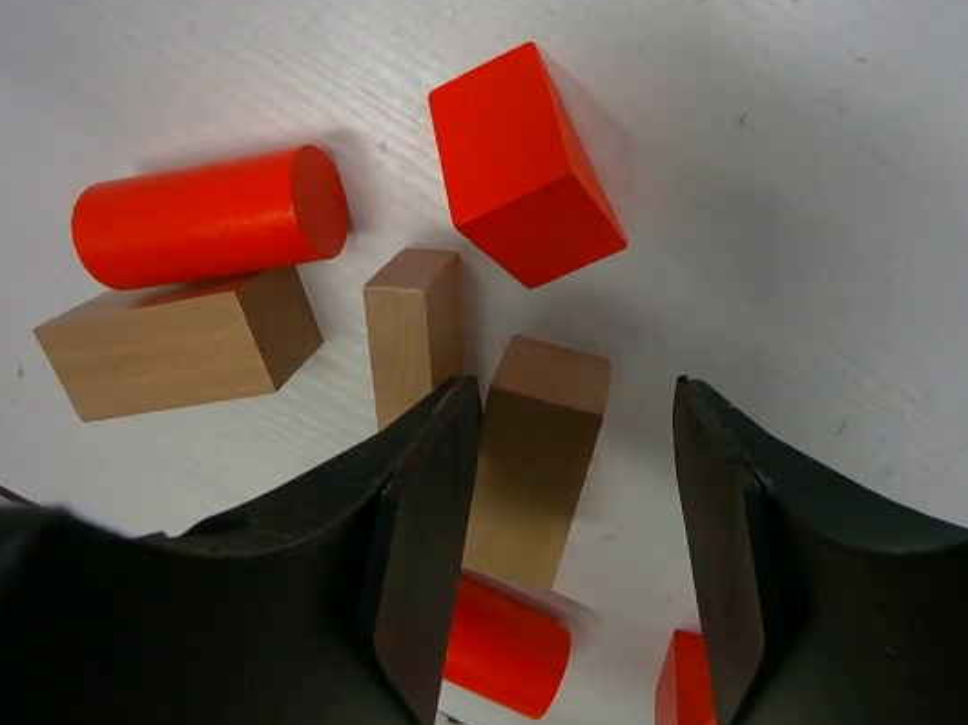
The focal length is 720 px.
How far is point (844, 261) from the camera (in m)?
0.15
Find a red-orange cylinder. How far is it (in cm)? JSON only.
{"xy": [257, 214], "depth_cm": 13.9}
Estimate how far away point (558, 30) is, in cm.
14.2
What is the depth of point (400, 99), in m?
0.15
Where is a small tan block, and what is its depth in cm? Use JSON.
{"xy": [132, 352], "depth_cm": 15.1}
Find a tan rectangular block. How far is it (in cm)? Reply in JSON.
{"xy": [549, 388], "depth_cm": 15.1}
